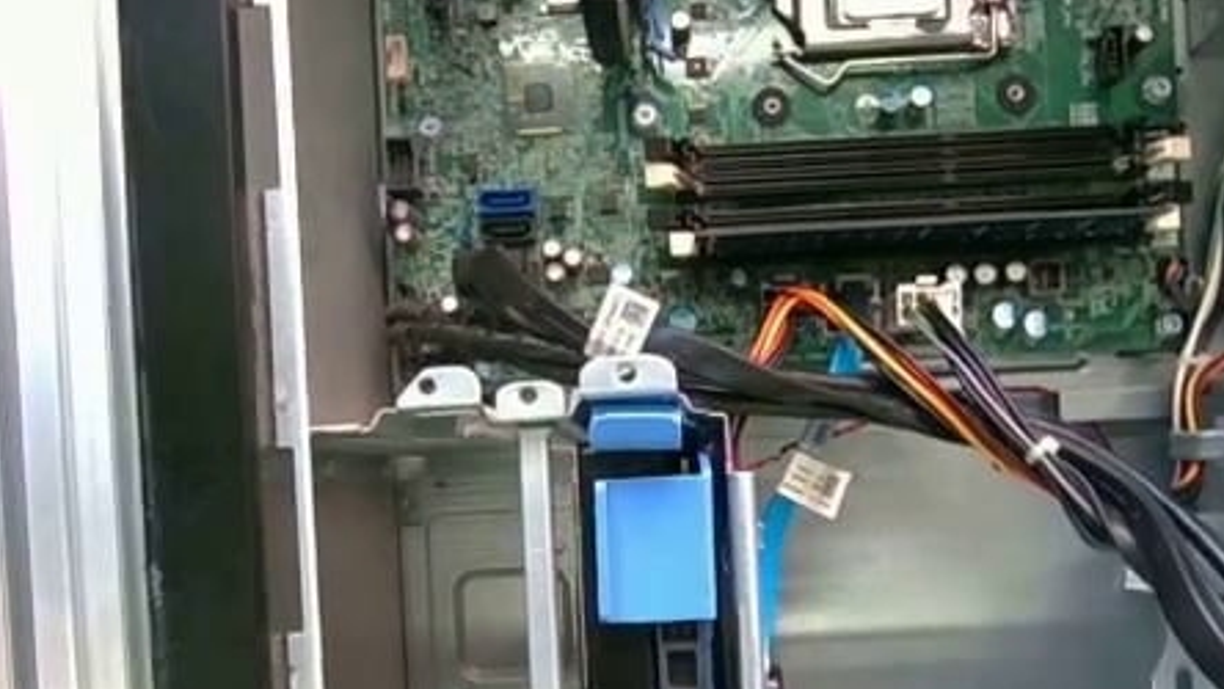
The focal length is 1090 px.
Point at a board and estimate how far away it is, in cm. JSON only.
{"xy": [500, 97], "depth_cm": 33.5}
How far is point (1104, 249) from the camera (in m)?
0.334
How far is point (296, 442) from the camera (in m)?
0.186
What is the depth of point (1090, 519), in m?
0.276
